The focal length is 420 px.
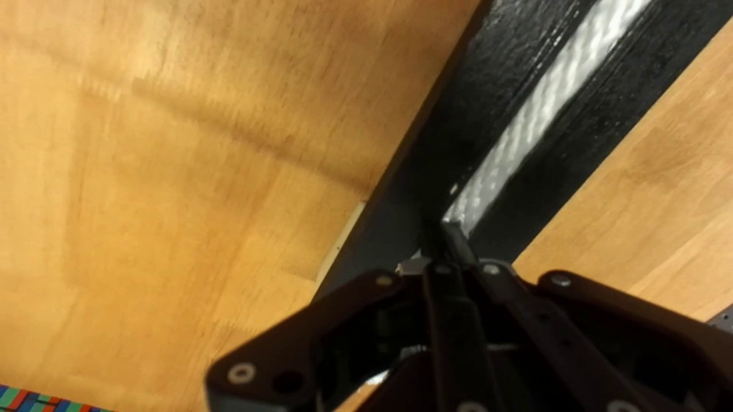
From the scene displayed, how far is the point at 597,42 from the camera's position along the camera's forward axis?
128mm

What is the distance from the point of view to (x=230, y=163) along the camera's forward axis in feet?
0.71

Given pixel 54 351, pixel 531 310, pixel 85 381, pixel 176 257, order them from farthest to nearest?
pixel 85 381, pixel 54 351, pixel 176 257, pixel 531 310

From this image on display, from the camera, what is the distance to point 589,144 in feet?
0.48

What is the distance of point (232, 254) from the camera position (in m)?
0.25

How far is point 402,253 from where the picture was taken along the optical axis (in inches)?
6.89

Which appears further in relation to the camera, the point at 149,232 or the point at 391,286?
the point at 149,232

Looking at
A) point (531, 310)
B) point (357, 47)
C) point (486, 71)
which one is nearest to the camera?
point (531, 310)

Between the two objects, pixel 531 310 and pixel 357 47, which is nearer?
pixel 531 310

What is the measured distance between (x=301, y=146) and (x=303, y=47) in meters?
0.05

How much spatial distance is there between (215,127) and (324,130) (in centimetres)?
5.3

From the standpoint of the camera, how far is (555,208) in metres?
0.16

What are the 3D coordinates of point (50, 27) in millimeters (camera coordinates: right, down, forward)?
(-136, -77, 179)

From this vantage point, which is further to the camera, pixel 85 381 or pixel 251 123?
pixel 85 381

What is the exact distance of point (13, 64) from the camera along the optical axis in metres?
0.19

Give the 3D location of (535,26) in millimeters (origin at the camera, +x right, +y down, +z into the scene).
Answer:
(50, -54, 125)

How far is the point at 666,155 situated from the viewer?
21.6 cm

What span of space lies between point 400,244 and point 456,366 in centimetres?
9.5

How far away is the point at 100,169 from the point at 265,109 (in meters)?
0.10

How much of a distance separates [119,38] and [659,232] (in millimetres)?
297

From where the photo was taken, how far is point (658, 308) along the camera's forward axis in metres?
0.11

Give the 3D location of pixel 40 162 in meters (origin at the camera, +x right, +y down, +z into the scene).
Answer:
(-0.168, -0.024, 0.215)

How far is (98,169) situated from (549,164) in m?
0.22
